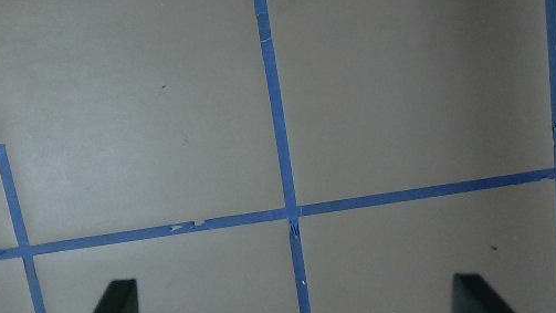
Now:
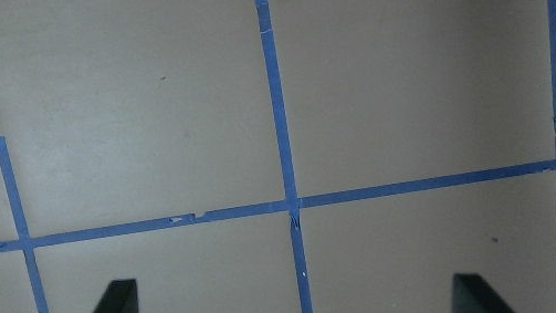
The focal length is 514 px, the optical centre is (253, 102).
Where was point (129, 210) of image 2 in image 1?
[129, 218]
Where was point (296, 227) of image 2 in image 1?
[296, 235]
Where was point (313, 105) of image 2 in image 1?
[312, 114]
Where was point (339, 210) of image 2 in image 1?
[339, 219]
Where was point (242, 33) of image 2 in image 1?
[242, 42]
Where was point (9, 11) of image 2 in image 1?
[10, 20]
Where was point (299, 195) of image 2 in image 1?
[298, 203]
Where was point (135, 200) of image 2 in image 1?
[135, 208]
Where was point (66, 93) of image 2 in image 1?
[67, 101]
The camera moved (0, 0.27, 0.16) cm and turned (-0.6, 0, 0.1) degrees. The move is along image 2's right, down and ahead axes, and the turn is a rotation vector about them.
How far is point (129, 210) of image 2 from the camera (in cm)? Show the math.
Same point in image 1: (129, 218)
Lens distortion: small
With the camera's turn undone = (129, 218) rotated by (0.6, 0, -0.1) degrees = (129, 213)
Parallax in y = 213 - 210 = 3 px, too small to triangulate
Depth by eye ~ 46.5 cm
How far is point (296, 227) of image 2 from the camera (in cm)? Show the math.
Same point in image 1: (296, 235)
Lens distortion: small
With the camera's turn undone = (296, 235) rotated by (0.6, 0, -0.1) degrees = (296, 229)
Parallax in y = 229 - 227 = 2 px, too small to triangulate
Depth by eye ~ 46.6 cm
